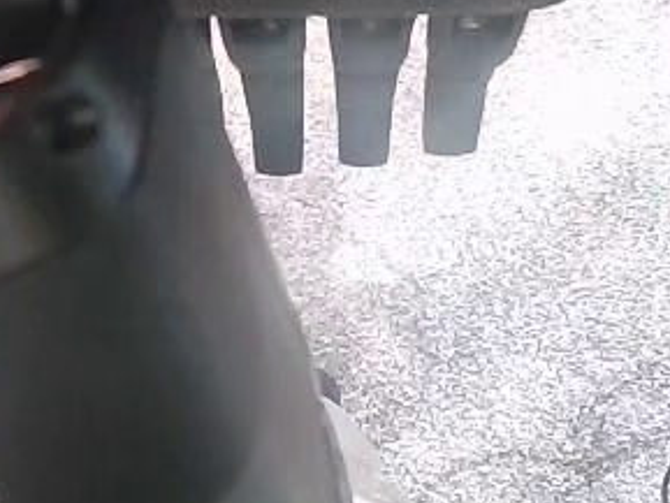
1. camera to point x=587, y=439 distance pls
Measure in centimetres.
62.8
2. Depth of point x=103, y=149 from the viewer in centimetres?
6.2
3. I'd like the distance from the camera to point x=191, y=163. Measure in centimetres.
7.1
